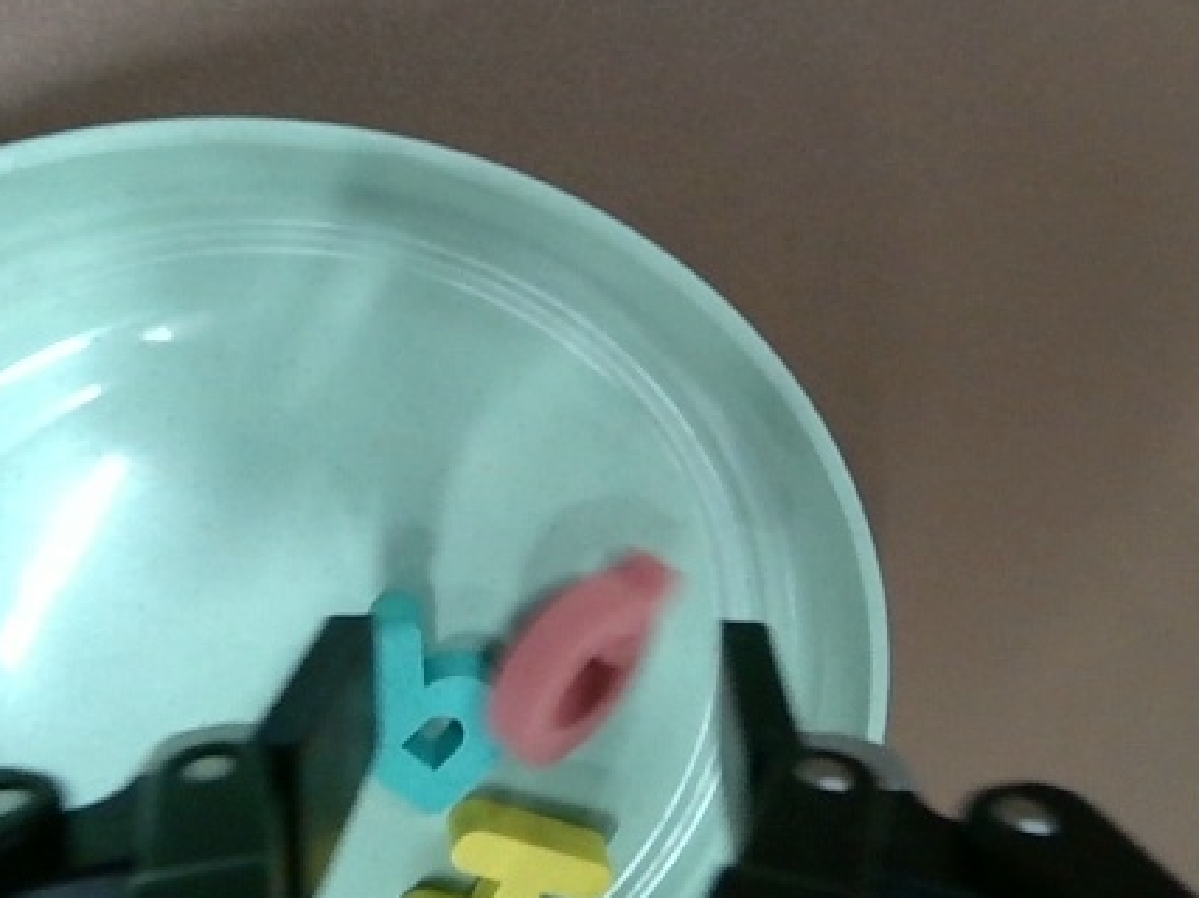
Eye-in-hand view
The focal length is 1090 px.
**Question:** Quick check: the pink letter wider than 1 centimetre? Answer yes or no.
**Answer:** yes

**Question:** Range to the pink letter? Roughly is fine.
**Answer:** The depth of the pink letter is 17 centimetres.

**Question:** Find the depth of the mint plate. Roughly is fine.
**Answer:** The estimated depth of the mint plate from the camera is 16 centimetres.

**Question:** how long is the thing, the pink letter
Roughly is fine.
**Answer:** A ruler laid along the pink letter would read about 4 centimetres.

